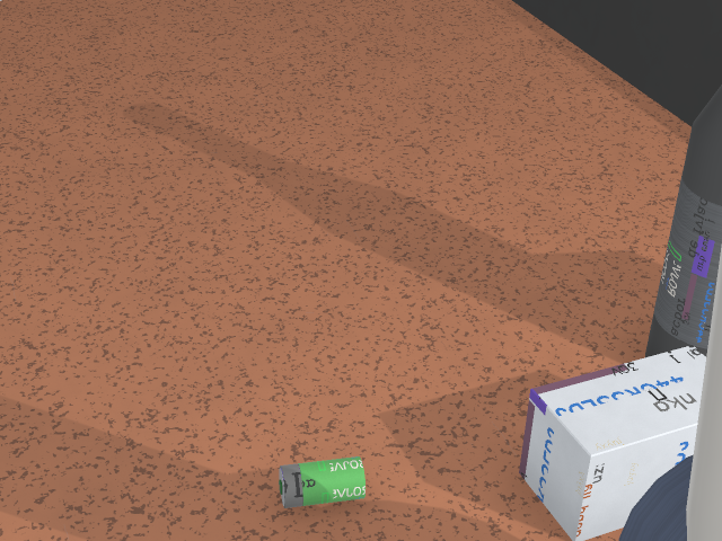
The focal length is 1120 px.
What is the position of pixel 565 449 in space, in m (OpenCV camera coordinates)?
(0.120, 0.105, 0.655)

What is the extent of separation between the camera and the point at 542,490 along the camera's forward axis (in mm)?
693

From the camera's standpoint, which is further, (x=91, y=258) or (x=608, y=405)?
(x=91, y=258)

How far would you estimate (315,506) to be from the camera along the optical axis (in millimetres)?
689

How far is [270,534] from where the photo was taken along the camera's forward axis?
0.668 meters

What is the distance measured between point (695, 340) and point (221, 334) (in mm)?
342

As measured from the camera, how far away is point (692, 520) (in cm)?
49.5

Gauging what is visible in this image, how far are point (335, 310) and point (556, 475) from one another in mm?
256

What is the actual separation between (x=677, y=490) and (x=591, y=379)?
17.1 centimetres

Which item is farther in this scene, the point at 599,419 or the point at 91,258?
the point at 91,258

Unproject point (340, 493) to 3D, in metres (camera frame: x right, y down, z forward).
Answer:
(-0.013, 0.135, 0.678)

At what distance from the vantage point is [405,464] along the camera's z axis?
0.722 meters

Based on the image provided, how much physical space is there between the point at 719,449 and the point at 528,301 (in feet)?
1.418

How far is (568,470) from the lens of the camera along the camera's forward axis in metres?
0.657

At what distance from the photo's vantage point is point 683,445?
0.661 meters

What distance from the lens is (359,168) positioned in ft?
3.501

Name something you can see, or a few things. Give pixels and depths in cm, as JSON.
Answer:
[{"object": "box", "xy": [610, 437], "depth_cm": 64.3}, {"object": "battery", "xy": [322, 481], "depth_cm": 67.5}]
